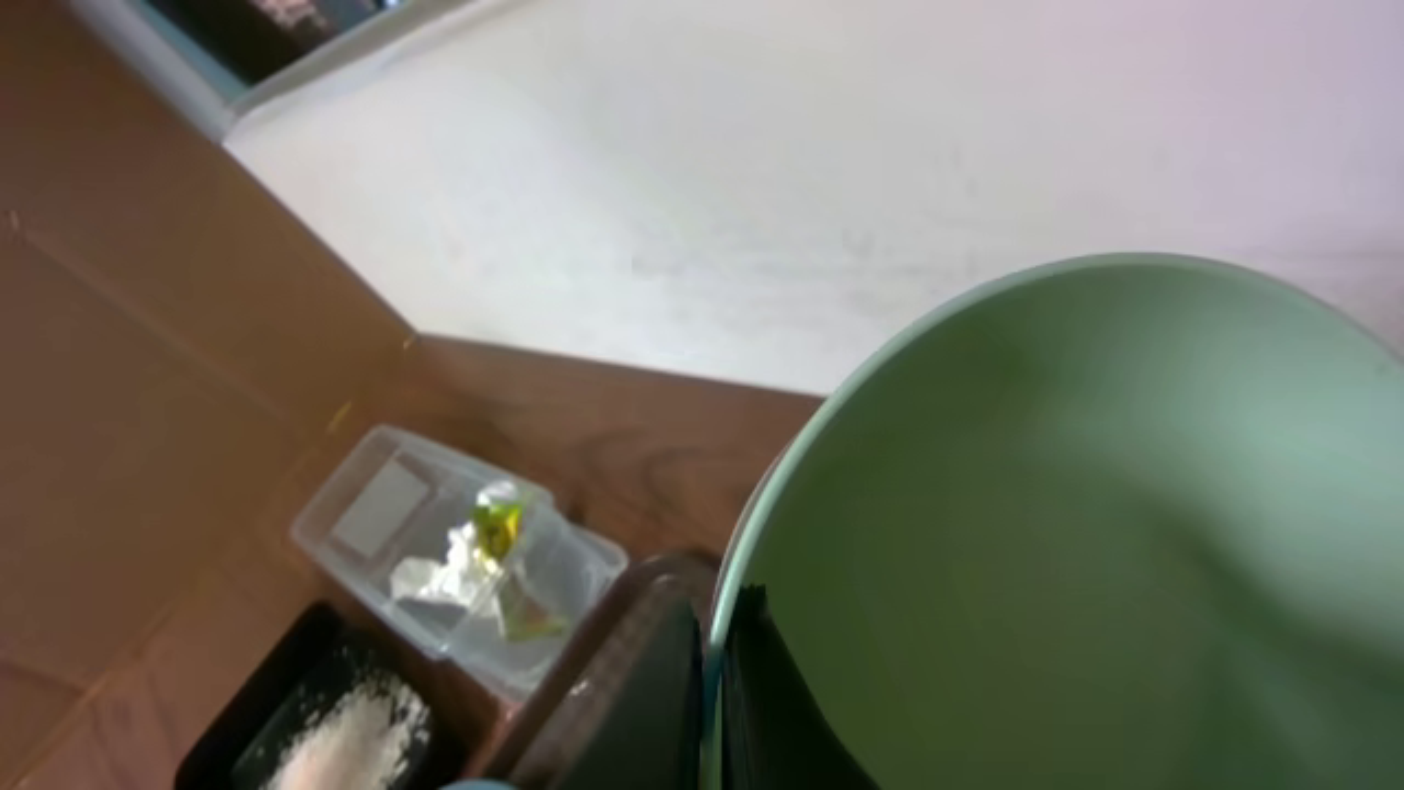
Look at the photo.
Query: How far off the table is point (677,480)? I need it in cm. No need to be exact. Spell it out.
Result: zero centimetres
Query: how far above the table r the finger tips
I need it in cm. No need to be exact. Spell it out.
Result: thirty-four centimetres
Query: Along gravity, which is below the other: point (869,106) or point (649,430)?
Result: point (649,430)
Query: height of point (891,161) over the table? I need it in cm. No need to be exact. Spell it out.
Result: twenty-two centimetres
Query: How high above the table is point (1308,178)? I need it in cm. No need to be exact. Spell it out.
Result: nineteen centimetres
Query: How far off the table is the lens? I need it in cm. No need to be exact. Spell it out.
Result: forty-two centimetres
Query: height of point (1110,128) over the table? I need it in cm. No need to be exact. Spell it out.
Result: twenty-two centimetres
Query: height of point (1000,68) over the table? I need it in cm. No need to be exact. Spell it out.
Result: twenty-six centimetres
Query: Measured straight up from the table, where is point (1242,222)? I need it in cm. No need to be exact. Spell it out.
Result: seventeen centimetres
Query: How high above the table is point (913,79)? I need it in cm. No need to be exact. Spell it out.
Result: twenty-six centimetres
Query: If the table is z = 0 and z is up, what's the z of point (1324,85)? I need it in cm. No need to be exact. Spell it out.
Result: twenty-three centimetres
